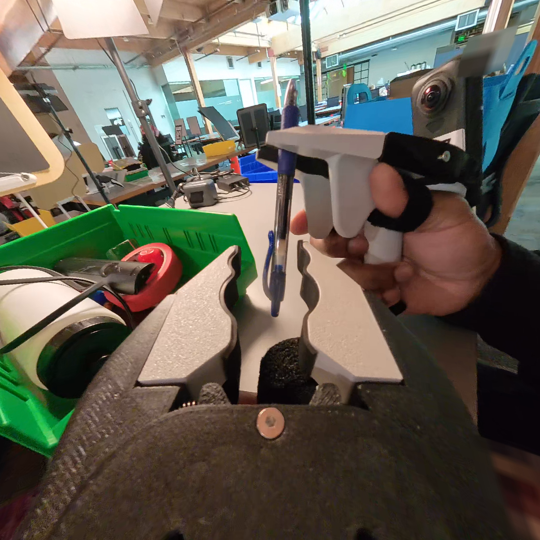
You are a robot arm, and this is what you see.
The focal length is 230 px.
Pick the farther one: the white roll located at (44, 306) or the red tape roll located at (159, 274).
the red tape roll
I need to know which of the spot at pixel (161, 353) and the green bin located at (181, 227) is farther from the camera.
the green bin located at (181, 227)
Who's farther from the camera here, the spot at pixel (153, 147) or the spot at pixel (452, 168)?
the spot at pixel (153, 147)
